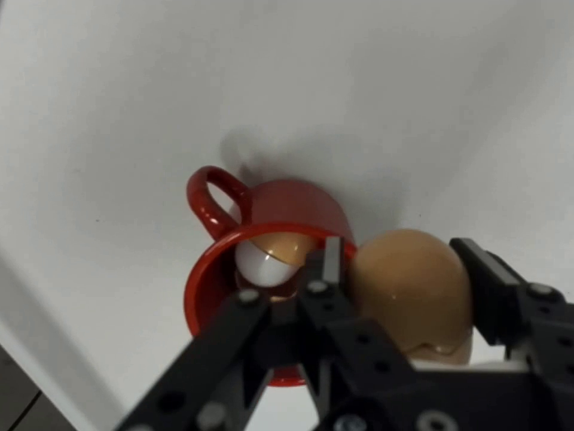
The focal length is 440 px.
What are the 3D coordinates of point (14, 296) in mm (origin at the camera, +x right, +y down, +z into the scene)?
(-179, 54, 303)

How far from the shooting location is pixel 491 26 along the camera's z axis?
0.236m

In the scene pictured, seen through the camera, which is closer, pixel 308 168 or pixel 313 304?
pixel 313 304

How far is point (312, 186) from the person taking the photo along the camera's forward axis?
26.2 cm

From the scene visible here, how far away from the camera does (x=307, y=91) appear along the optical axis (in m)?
0.249

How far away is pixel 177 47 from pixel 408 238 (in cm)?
16.6

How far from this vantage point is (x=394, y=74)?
245 mm

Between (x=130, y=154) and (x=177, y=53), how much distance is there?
2.56 inches

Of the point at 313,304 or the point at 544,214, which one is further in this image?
the point at 544,214

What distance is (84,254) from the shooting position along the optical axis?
0.956ft

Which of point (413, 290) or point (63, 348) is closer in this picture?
point (413, 290)

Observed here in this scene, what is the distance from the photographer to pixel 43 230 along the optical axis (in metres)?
0.285

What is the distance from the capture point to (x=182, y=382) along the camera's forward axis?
0.090m

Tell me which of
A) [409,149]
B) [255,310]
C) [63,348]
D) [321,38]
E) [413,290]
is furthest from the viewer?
[63,348]

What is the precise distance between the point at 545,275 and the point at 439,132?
0.448 ft

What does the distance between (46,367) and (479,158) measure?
0.323 metres

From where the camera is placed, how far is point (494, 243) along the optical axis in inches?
11.35

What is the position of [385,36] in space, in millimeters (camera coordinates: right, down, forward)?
(54, -98, 238)

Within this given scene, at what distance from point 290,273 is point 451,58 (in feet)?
0.495

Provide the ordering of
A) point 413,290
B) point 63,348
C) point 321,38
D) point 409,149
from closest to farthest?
point 413,290, point 321,38, point 409,149, point 63,348

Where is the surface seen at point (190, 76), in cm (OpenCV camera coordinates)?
(-5.3, -7.6, 24.6)

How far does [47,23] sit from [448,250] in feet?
0.752

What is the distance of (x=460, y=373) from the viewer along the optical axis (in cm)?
9.3
